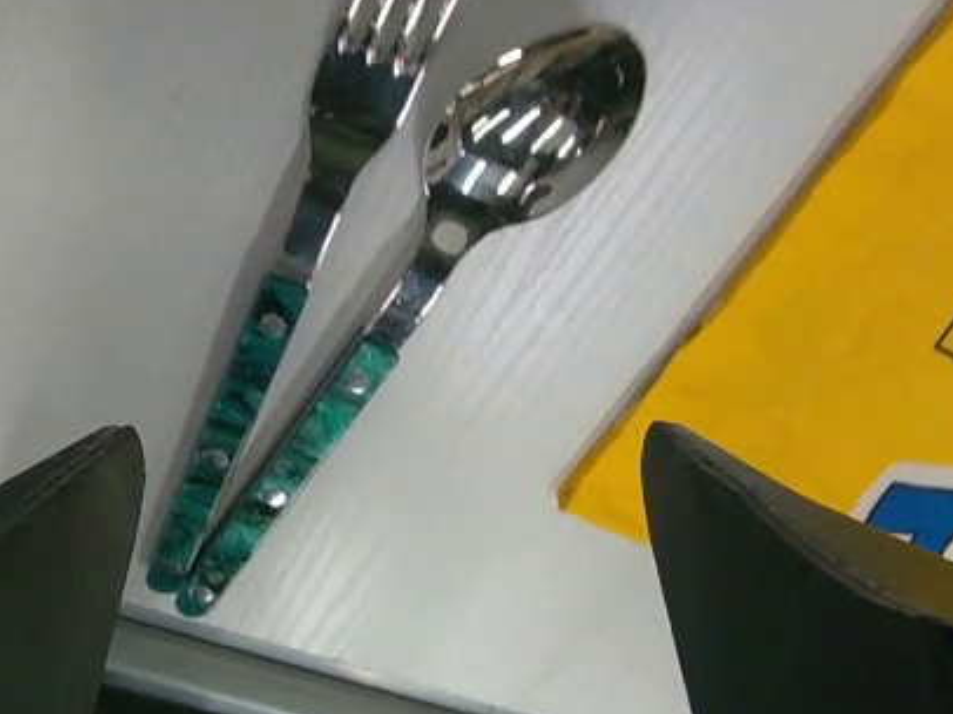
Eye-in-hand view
- Copying the photo's arrangement of the fork at column 383, row 38 and the spoon at column 529, row 132 onto a shelf, which side would the fork at column 383, row 38 occupy, right or left?
- left
- After spinning the image half a turn, is the yellow cloth at column 921, row 337 on the left-hand side?
- yes
- If you cut out the fork at column 383, row 38 and the spoon at column 529, row 132 and pasted them in a row reversing their left-to-right order, which would be leftmost, the spoon at column 529, row 132 or the fork at column 383, row 38?
- the spoon
- Which vertical edge of the frame is not the closest one to the yellow cloth at column 921, row 337, right or left?
- left
